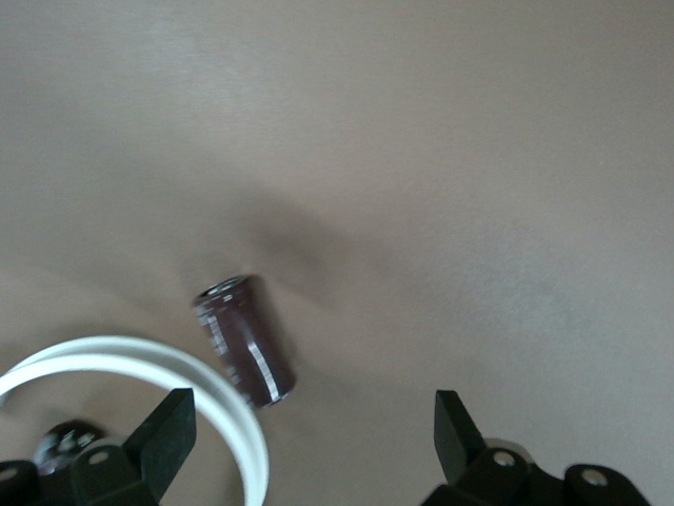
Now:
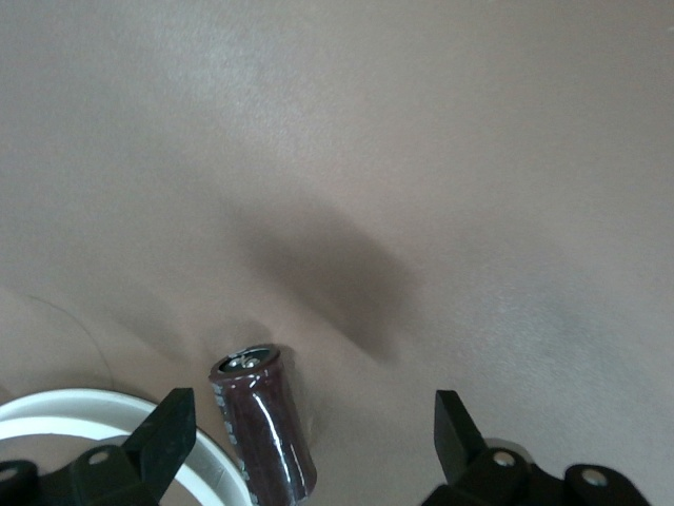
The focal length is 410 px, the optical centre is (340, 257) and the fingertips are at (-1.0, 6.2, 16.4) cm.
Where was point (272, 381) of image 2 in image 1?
[246, 301]
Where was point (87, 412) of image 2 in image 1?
[99, 351]
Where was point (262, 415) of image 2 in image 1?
[242, 328]
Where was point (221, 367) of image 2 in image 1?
[202, 295]
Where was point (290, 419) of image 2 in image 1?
[266, 331]
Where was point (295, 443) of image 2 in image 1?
[273, 353]
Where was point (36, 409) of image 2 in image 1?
[56, 354]
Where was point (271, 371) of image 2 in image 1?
[244, 291]
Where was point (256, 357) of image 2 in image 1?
[231, 283]
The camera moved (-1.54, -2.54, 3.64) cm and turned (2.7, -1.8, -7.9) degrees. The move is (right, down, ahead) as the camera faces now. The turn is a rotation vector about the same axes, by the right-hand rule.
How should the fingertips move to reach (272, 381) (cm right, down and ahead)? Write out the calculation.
In image 1: (246, 301)
Lens distortion: small
Without the rotation = (246, 301) rotated by (-2.7, 1.8, 7.9) degrees = (252, 308)
Shift in y = 308 − 381 = -73 px
Pixels from centre = 308 − 257 = 51 px
Depth = (focal length × move down − pixels from centre × move ahead) / shift = (410 × (-2.54) − 51 × 3.64) / (-73) = (-1041.4 − 185.64) / (-73) = -1227.04 / (-73) = 16.8 cm
Right of the camera = (x − centre x) × depth / focal length = (272 − 340) × 16.8 / 410 = -2.8 cm
Down from the camera = (y − centre y) × depth / focal length = (381 − 257) × 16.8 / 410 = 5.1 cm
Offset = (right, down, depth) − fingertips = (-2.8, 5.1, 16.8) − (-1.0, 6.2, 16.4) = (-1.8, -1.1, 0.4) cm
Would the fingertips close on that exact spot? maybe
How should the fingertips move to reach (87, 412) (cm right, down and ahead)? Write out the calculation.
In image 1: (99, 351)
Lens distortion: small
Without the rotation = (99, 351) rotated by (-2.7, 1.8, 7.9) degrees = (102, 337)
Shift in y = 337 − 412 = -75 px
Pixels from centre = 337 − 257 = 80 px
Depth = (focal length × move down − pixels from centre × move ahead) / shift = (410 × (-2.54) − 80 × 3.64) / (-75) = (-1041.4 − 291.2) / (-75) = -1332.6 / (-75) = 17.8 cm
Right of the camera = (x − centre x) × depth / focal length = (87 − 340) × 17.8 / 410 = -11.0 cm
Down from the camera = (y − centre y) × depth / focal length = (412 − 257) × 17.8 / 410 = 6.7 cm
Offset = (right, down, depth) − fingertips = (-11.0, 6.7, 17.8) − (-1.0, 6.2, 16.4) = (-10.0, 0.5, 1.4) cm
Would the fingertips close on that exact spot? no
